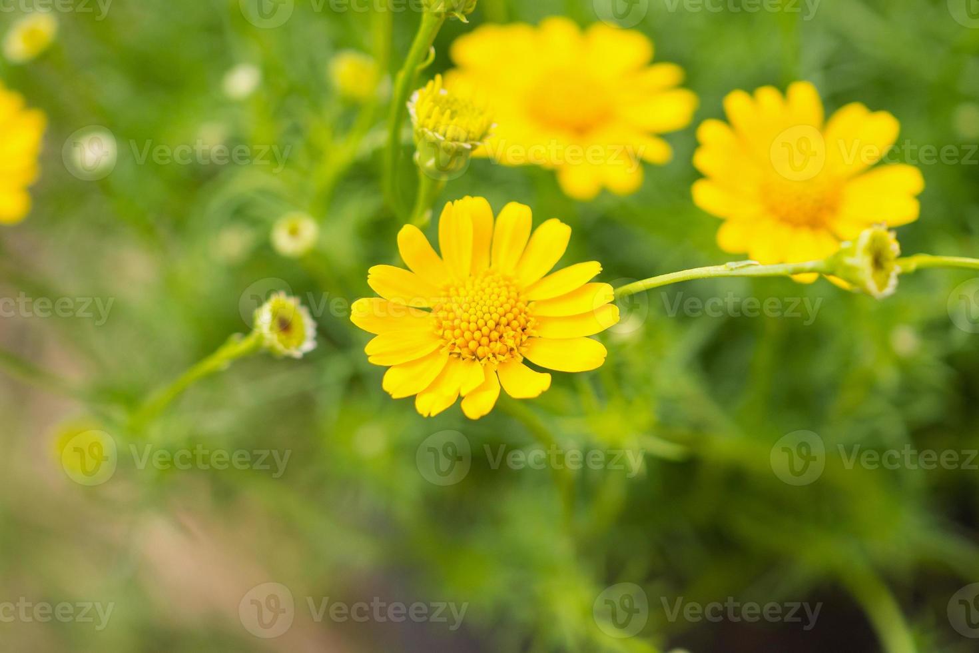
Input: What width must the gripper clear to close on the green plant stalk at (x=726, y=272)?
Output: ~1 millimeter.
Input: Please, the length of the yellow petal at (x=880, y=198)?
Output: ~11 millimeters.
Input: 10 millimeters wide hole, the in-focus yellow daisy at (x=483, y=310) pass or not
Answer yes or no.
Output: No.
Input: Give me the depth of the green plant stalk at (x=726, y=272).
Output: ~101 millimeters.
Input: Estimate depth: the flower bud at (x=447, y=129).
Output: ~107 millimeters.
